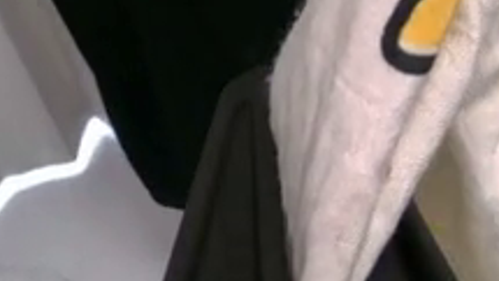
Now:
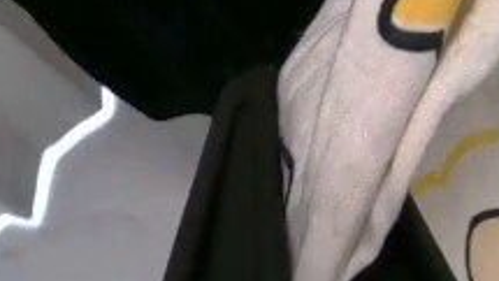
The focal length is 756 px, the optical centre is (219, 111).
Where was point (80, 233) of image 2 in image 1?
[5, 267]
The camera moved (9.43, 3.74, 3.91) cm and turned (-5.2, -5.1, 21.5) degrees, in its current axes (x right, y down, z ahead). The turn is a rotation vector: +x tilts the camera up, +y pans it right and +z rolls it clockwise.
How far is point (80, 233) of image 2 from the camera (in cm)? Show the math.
Same point in image 1: (5, 267)
Lens distortion: small
Without the rotation = (5, 267) rotated by (5.2, 5.1, -21.5) degrees = (134, 249)
Parallax in x = 134 - 80 = 54 px
Pixels from centre = 134 - 219 = -85 px
Depth = (focal length * move right - pixels from centre * move ahead) / parallax = (756 * 9.43 - (-85) * 3.91) / 54 = (7129.08 - (-332.35)) / 54 = 7461.43 / 54 = 138.2 cm
